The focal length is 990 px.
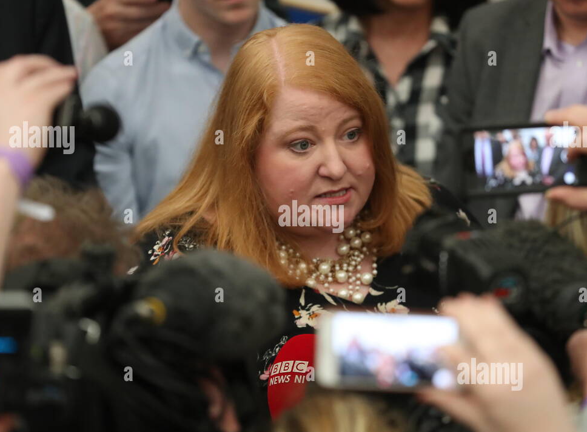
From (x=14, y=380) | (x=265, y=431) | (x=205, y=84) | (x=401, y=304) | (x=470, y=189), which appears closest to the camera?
(x=14, y=380)

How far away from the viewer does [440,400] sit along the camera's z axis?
1146mm

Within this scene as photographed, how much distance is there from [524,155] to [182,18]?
53.3 inches

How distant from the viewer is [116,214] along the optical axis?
92.7 inches

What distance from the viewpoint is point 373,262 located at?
7.00 ft

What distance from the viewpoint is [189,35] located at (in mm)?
2604

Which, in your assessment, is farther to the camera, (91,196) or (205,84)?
(205,84)

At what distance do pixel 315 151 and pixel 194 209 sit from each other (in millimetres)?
325

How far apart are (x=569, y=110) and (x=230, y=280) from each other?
0.64 m

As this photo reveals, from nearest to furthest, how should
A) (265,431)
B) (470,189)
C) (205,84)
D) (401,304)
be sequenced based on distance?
(265,431) → (470,189) → (401,304) → (205,84)

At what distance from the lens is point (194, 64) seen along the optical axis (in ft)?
8.62

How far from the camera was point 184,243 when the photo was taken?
6.93 ft

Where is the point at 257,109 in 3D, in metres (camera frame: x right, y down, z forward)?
(-0.08, -0.22, 2.09)

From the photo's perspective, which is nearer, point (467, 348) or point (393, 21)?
point (467, 348)

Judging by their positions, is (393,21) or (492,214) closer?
(492,214)

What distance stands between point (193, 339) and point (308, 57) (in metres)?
1.11

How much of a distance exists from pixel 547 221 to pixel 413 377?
0.63 meters

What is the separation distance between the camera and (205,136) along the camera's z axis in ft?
7.51

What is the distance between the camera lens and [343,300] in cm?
203

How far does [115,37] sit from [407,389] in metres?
1.88

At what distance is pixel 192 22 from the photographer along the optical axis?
2.62 metres

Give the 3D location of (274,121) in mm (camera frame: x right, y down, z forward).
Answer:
(-40, -197, 2076)

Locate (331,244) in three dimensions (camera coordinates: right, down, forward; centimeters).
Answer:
(8, 6, 215)
